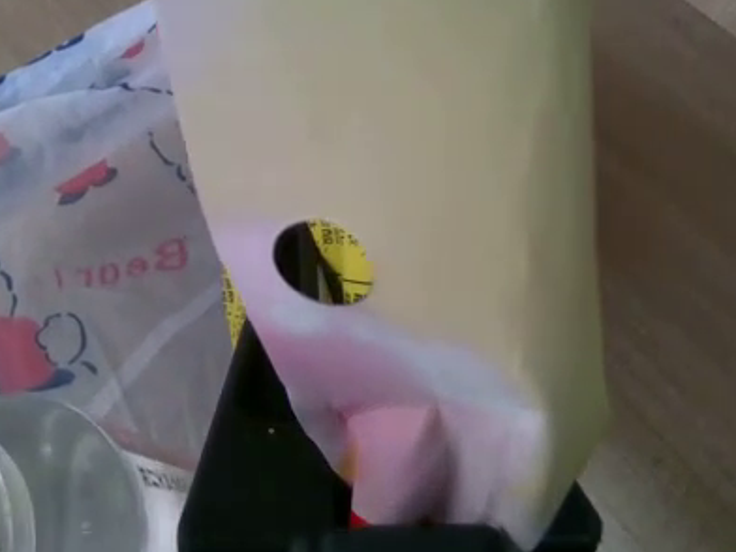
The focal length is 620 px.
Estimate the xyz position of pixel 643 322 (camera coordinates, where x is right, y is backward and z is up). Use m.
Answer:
(0.107, -0.257, -0.018)

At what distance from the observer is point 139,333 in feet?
0.77

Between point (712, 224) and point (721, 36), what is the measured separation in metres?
0.10

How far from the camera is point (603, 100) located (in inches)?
11.60

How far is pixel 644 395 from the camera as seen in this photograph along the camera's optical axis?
0.806 feet

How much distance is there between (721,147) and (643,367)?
0.11 m

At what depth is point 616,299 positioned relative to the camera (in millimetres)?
260

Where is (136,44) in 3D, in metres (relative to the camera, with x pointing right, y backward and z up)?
(-0.077, -0.195, 0.078)

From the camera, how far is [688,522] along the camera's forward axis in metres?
0.23

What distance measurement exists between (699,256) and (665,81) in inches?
3.44

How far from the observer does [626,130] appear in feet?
0.95

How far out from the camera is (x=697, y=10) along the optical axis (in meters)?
0.31

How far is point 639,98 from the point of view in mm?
296

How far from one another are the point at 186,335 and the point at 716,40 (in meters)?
0.28

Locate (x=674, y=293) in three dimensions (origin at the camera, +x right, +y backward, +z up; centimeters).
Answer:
(12.1, -26.2, -0.7)

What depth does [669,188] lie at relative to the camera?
0.915ft
